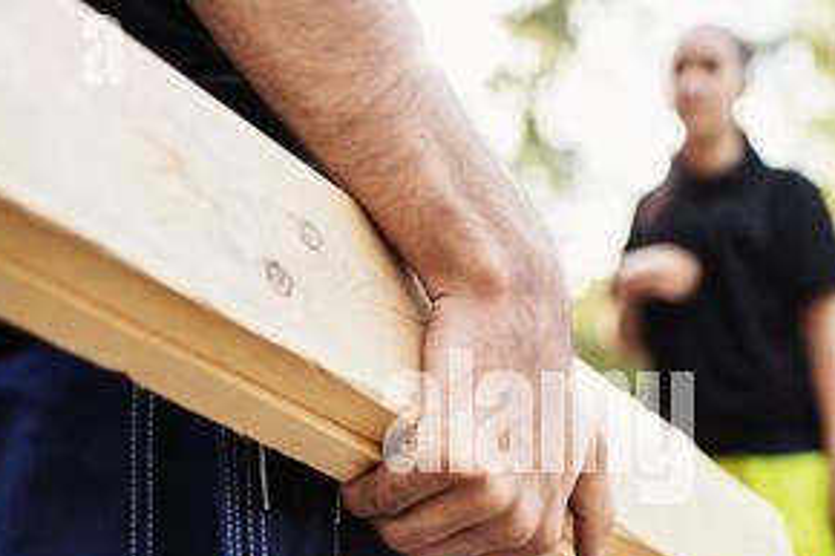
Between pixel 712,44 and pixel 378,10, the more distant from the lens is pixel 712,44.
The distance from the camera to the person standing in background is 3.48 meters.
The camera sees the black polo shirt located at 744,301 at a depth of 3.52 meters.
The camera's distance to pixel 131,113 comes out to 1.78 meters.
